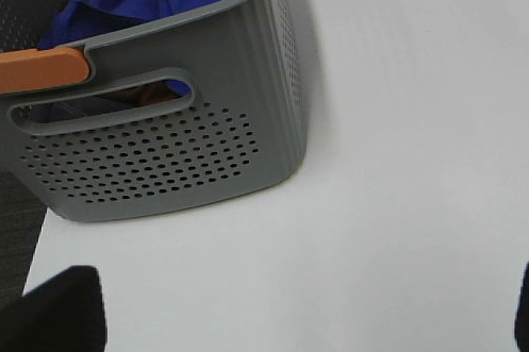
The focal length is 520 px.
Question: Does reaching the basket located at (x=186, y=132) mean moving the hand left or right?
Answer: left

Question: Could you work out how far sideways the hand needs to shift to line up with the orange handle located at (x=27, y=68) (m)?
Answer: 0.162 m left

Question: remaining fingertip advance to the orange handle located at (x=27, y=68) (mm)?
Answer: 208 mm

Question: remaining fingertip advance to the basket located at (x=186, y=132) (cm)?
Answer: 26.4 cm

